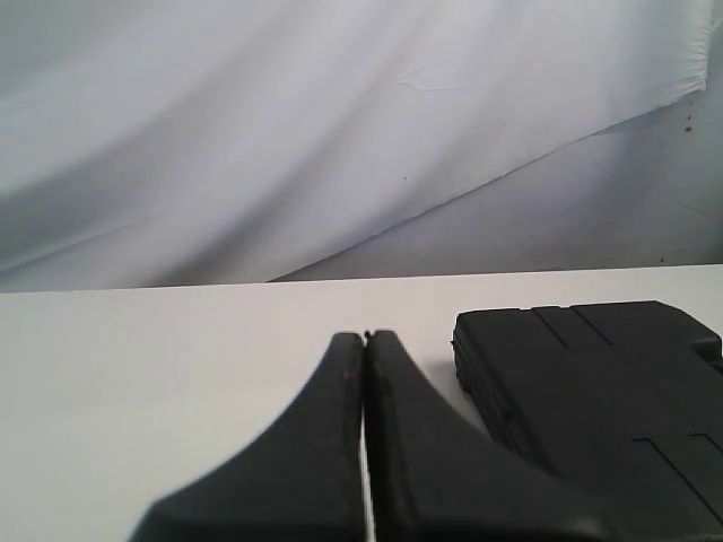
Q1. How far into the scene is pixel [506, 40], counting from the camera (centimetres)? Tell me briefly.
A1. The distance from the camera to pixel [506, 40] is 83.9cm.

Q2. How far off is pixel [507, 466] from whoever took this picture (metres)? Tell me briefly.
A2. Pixel [507, 466] lies at roughly 0.068m from the camera.

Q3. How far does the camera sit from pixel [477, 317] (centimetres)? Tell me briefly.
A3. The camera sees pixel [477, 317] at a depth of 48.9cm.

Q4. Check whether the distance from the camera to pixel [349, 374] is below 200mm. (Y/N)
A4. Y

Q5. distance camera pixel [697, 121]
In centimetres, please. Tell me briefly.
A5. The distance between the lens and pixel [697, 121] is 92.7cm.

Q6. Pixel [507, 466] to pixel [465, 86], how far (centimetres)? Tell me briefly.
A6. Going straight from pixel [507, 466] to pixel [465, 86] covers 84.3cm.

